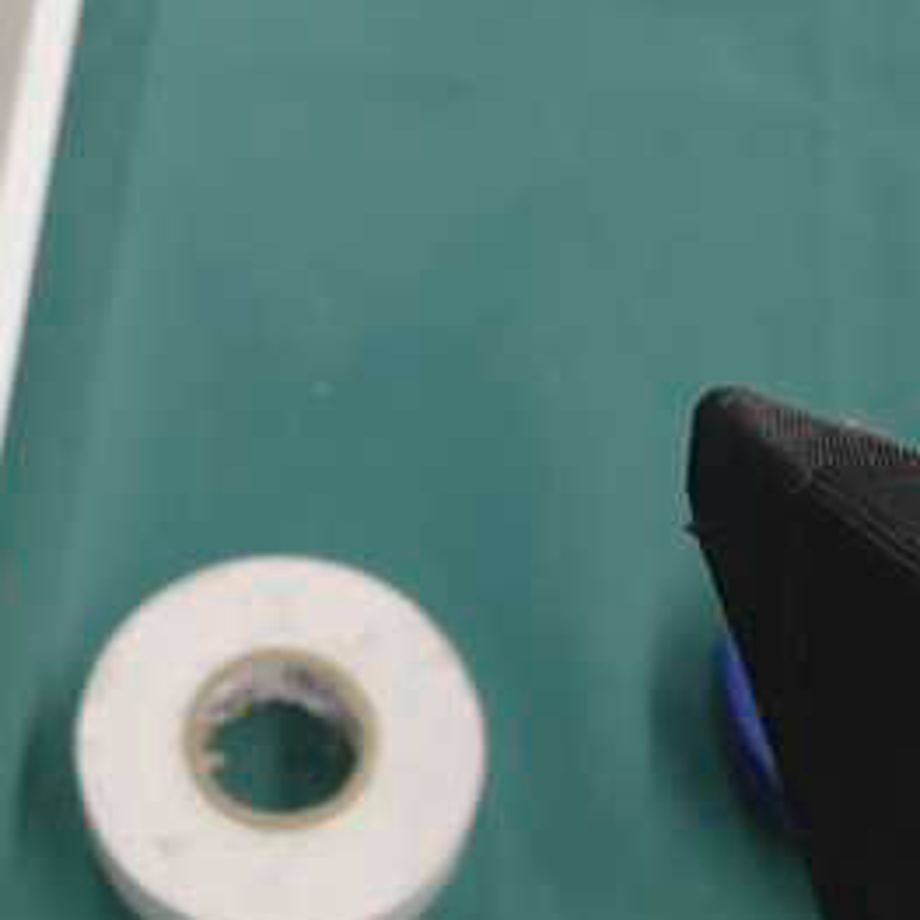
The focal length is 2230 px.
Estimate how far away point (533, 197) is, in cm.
50.5
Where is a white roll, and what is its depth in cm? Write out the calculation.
Location: (264, 890)
Edges: (78, 762), (484, 762)
Size in pixels = 484 - 78 = 406 px
Actual size ≈ 7.5 cm
Distance from the camera = focal length × actual size / size in pixels = 2230 × 7.5 / 406 = 41.2 cm
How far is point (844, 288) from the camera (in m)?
0.50
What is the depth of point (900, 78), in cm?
52.8
